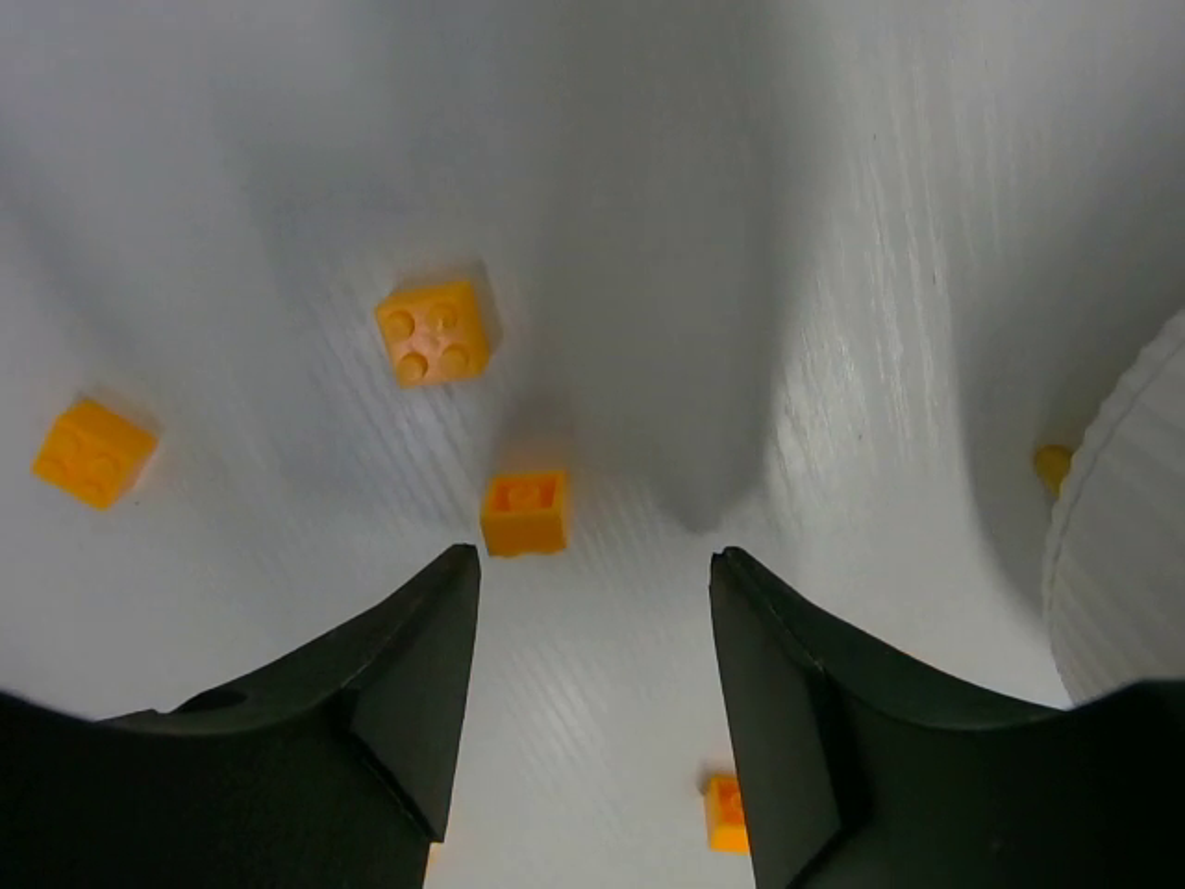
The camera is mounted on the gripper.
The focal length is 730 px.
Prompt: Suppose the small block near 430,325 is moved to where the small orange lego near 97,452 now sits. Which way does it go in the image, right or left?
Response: Left.

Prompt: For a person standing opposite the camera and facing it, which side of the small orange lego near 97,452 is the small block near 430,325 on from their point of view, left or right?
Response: Left.

